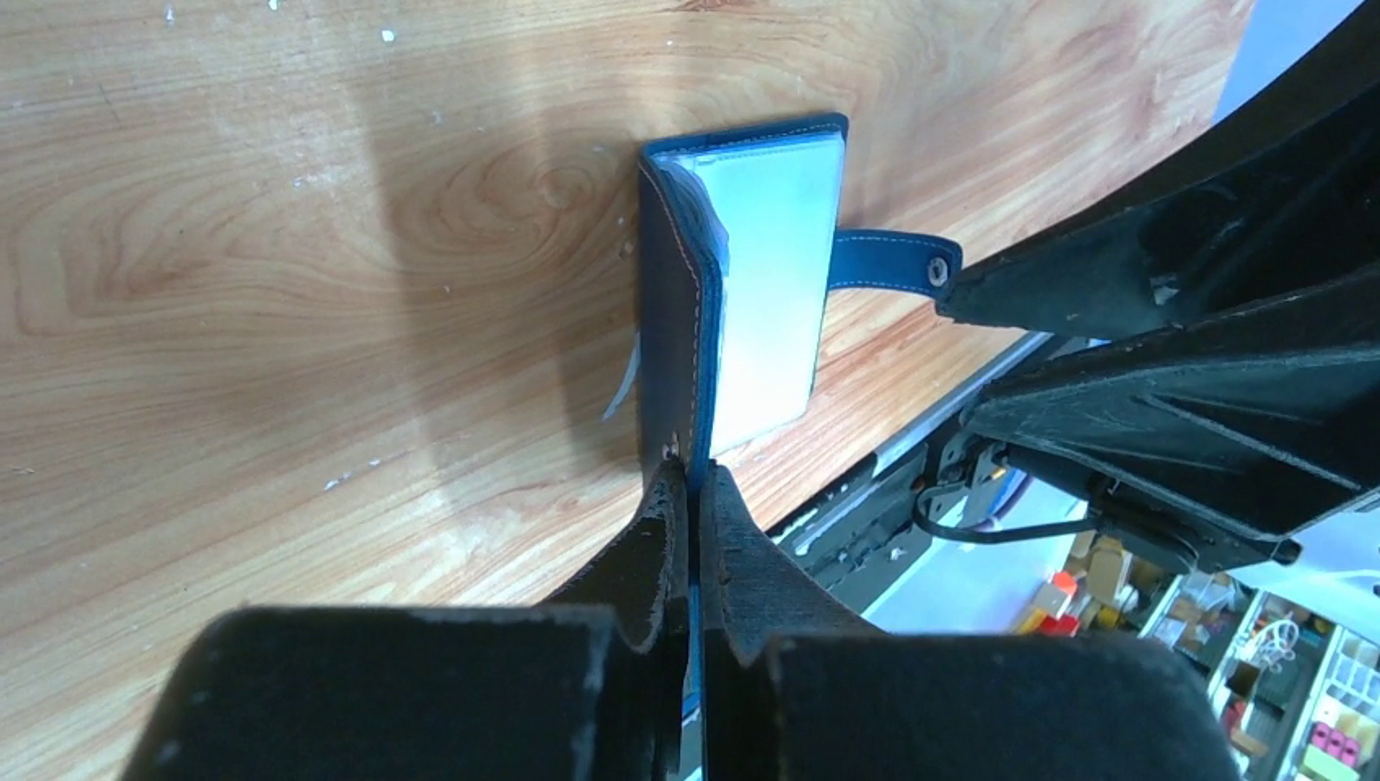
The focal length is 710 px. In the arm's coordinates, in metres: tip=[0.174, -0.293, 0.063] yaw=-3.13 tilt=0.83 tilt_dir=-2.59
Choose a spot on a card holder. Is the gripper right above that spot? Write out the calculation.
Card holder: at (744, 261)
Where the gripper would land: (551, 386)
Error right in the image ≈ 0.056 m
Error up in the image ≈ 0.026 m
Image right, in the arm's axes = (cos(yaw), sin(yaw)) = (cos(-3.13), sin(-3.13)) = (-1.000, -0.012)
Image up, in the arm's axes = (-sin(yaw), cos(yaw)) = (0.012, -1.000)
Move = error right × image right + error up × image up = 0.056 × (-1.000, -0.012) + 0.026 × (0.012, -1.000) = (-0.056, -0.027) m
Target = tip + move = (0.174, -0.293) + (-0.056, -0.027) = (0.118, -0.320) m
Length of the move = √((-0.056)² + (-0.027)²) = 0.062 m
Lined up (within 0.02 m)? 0.062 ≥ 0.02, so no
